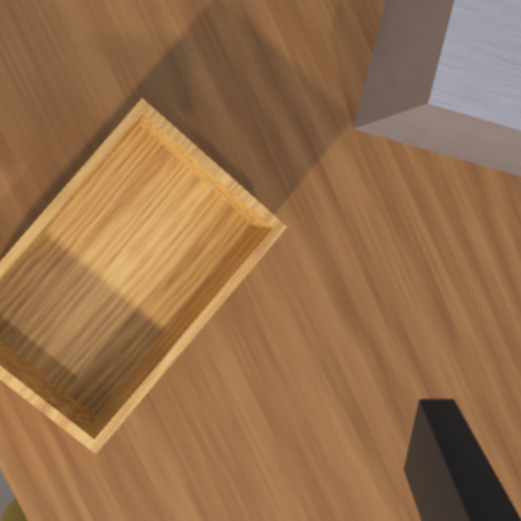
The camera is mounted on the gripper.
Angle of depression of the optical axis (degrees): 77 deg
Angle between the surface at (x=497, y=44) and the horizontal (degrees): 0 deg
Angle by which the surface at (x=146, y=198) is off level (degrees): 0 deg
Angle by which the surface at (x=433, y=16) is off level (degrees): 90 deg
